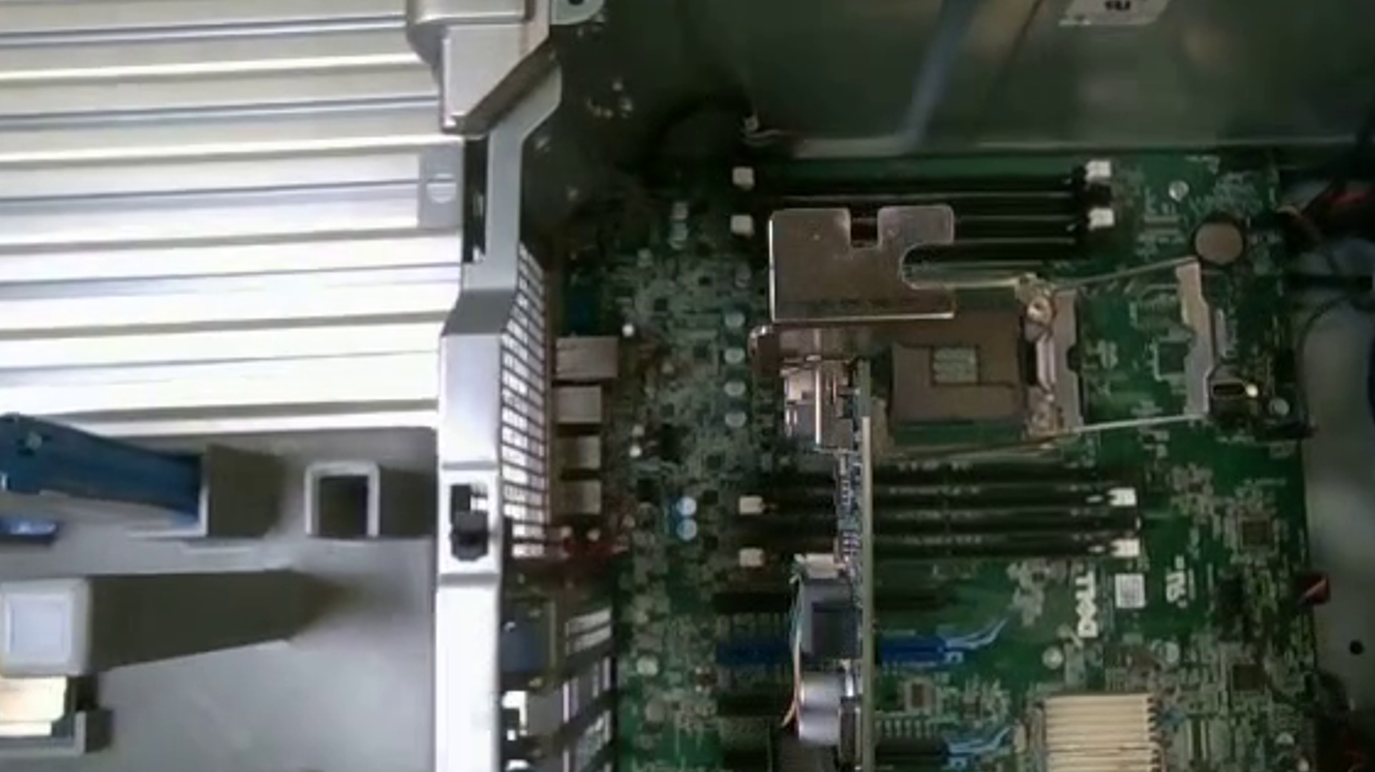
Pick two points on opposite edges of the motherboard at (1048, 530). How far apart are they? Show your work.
Real size ≈ 28.8 cm
Edge pixels: (602, 542), (1303, 524)
Size in the image = √((1303 − 602)² + (542 − 524)²) = 701 px
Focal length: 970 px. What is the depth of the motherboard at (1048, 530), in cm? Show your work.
Depth = focal length × real size / size in the image = 970 × 28.8 / 701 = 39.9 cm
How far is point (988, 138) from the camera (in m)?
0.400
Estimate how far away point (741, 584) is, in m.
0.396
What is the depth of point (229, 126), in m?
0.444
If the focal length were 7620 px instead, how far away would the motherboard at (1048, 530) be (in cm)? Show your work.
Depth = focal length × real size / size in the image = 7620 × 28.8 / 701 = 313.1 cm
